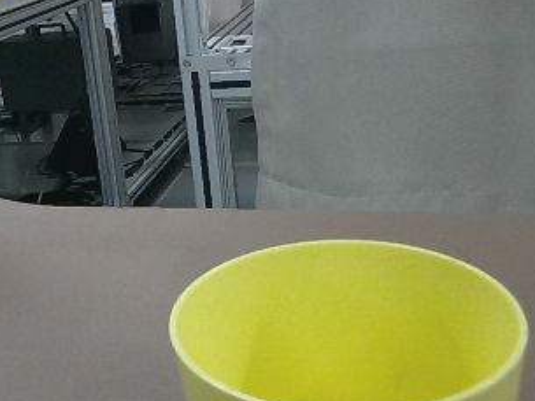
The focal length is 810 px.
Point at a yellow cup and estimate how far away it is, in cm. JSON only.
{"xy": [351, 366], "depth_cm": 21.8}
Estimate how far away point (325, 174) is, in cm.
103.3
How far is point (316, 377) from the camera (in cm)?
22.1
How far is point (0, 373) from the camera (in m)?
0.339
